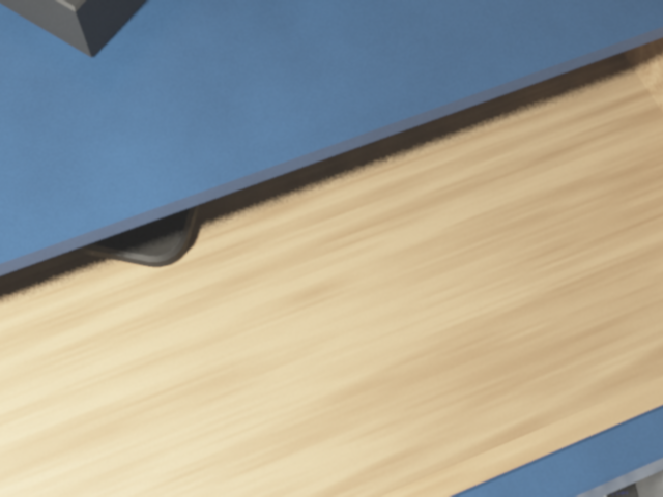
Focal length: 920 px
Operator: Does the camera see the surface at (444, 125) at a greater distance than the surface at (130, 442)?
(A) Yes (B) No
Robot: A
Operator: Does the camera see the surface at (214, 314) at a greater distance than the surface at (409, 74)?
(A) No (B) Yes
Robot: B
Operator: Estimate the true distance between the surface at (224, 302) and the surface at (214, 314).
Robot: 0.2 in.
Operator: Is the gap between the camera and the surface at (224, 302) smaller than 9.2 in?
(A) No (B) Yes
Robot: A
